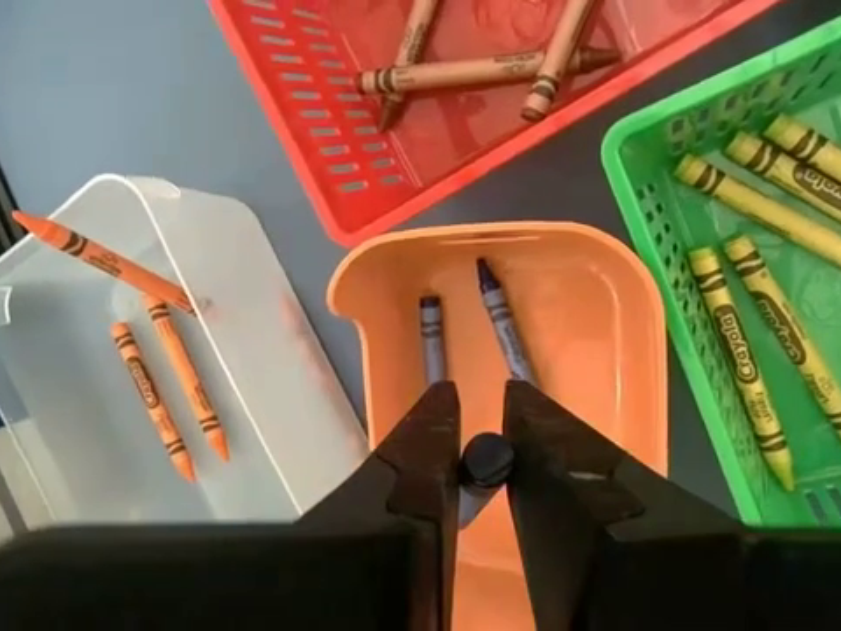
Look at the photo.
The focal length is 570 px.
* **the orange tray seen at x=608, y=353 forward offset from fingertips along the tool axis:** 0.10m
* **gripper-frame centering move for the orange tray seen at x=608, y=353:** 0.06m to the right, 0.03m down
